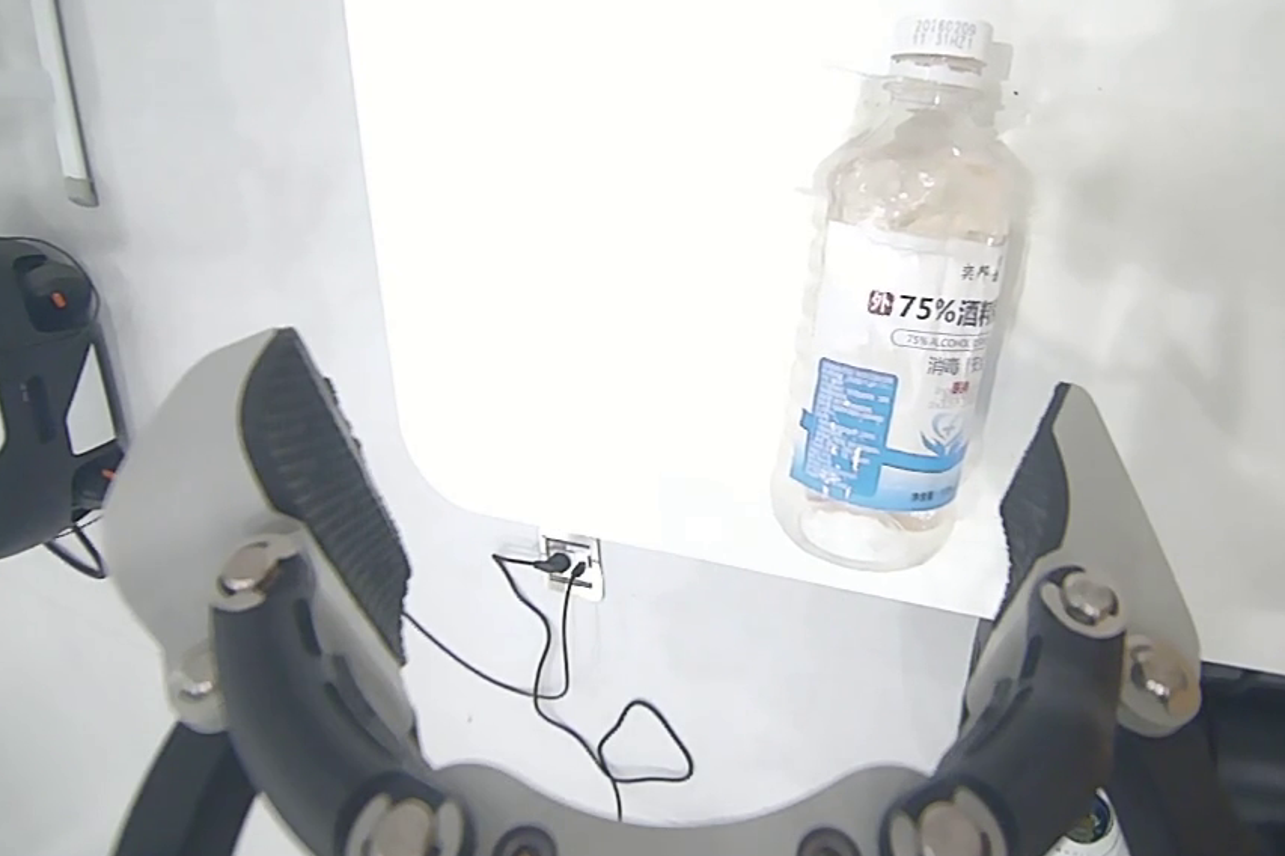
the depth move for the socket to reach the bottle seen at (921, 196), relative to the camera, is closer
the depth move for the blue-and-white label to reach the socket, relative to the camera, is farther
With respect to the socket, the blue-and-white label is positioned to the right in the frame.
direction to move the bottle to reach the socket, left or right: left
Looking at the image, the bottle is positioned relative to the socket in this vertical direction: up.
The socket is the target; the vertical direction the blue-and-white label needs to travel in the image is down.
